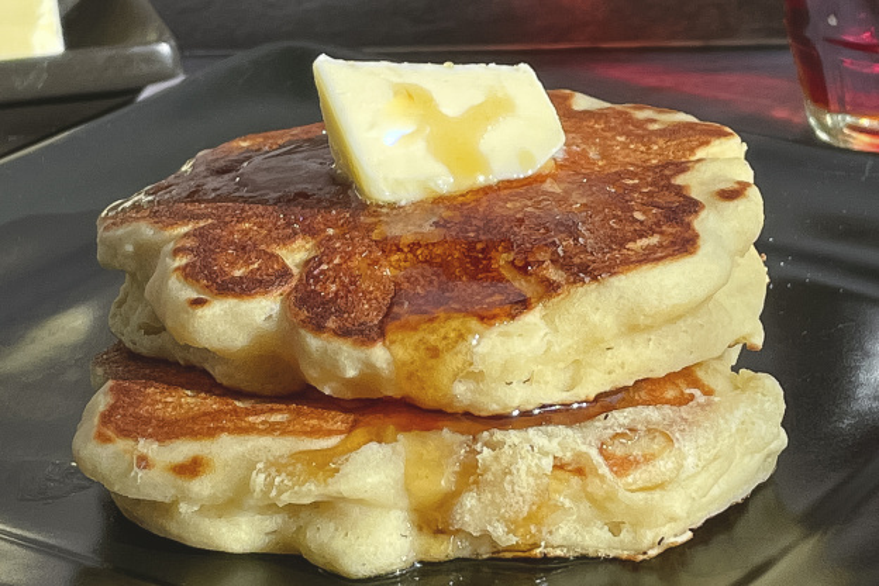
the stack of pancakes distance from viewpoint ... 25.9 centimetres.
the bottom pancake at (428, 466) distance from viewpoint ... 25.9 centimetres.
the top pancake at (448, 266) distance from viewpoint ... 27.4 centimetres.
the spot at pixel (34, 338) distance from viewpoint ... 33.4 centimetres.
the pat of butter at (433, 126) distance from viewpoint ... 29.5 centimetres.
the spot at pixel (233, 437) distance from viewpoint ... 26.4 centimetres.
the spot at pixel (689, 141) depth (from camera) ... 32.0 centimetres.
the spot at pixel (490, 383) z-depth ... 26.0 centimetres.
